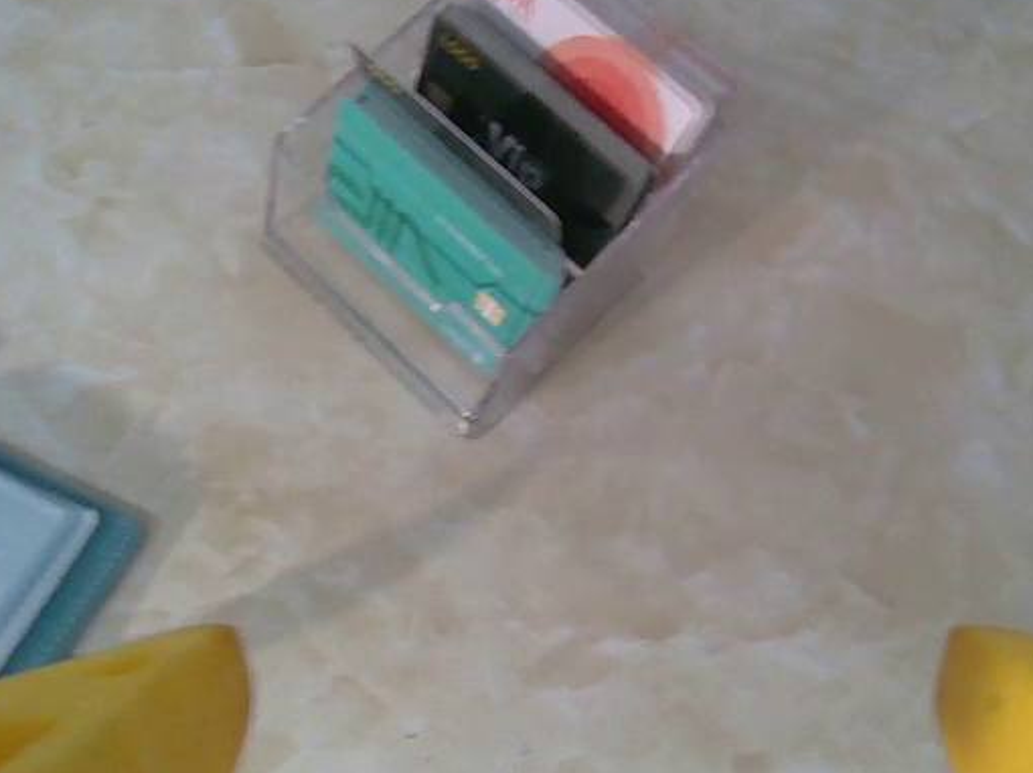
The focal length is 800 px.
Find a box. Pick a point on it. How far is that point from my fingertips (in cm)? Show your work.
Where the fingertips would meet: pixel (597, 667), depth ≈ 9.3 cm
Box: pixel (612, 278), depth ≈ 26.9 cm
Forward = object depth - fingertip depth = 26.9 - 9.3 = 17.6 cm
Right of the fingertips ≈ 0.6 cm
Down from the fingertips ≈ -6.5 cm
Distance = √(forward² + right² + down²) = √(17.6² + 0.6² + (-6.5)²) = 18.8 cm
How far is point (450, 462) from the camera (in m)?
0.265
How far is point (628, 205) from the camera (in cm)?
24.1
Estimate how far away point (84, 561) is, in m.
0.233
